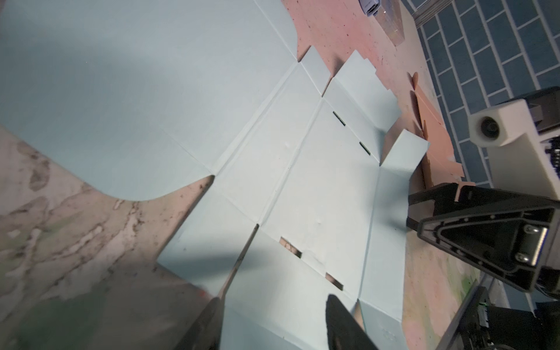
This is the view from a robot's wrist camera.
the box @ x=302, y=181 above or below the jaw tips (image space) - Above.
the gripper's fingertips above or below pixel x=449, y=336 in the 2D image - Above.
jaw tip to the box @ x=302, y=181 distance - 4 inches.
